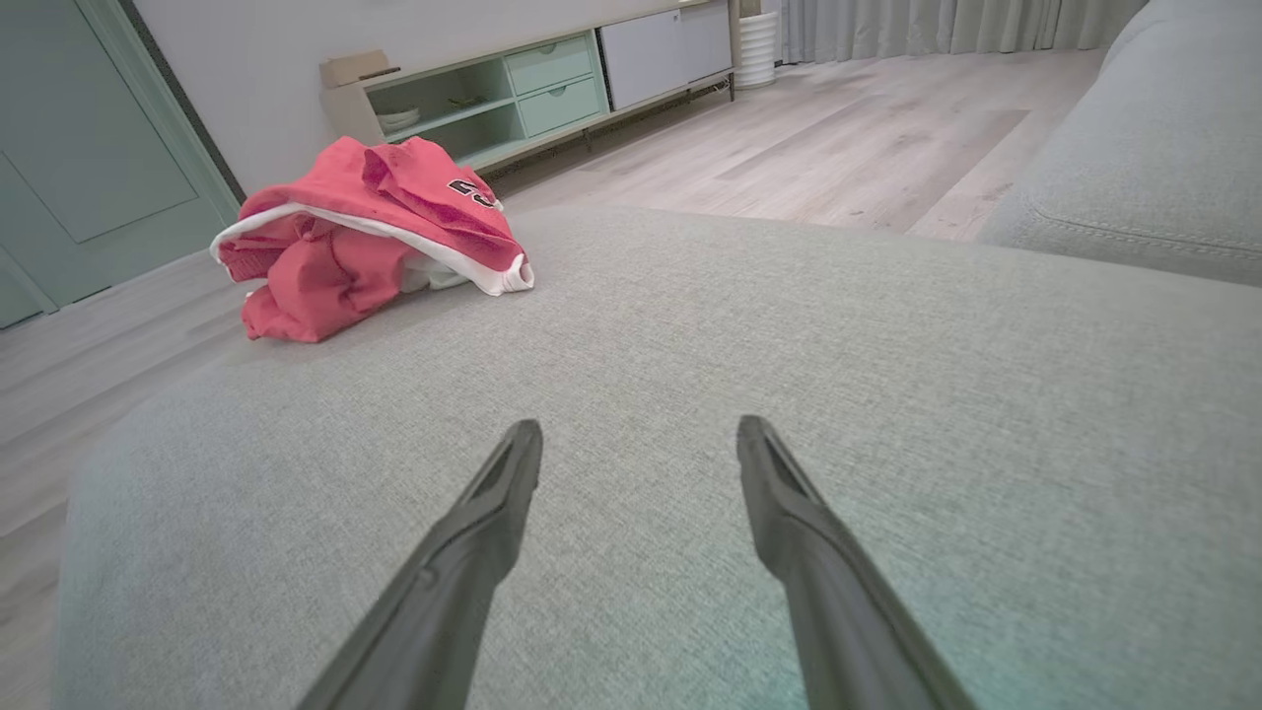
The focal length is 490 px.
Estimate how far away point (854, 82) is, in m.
2.524
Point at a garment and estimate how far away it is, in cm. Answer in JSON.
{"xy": [383, 228], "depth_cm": 29.7}
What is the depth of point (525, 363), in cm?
24.2
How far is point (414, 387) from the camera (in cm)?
25.0
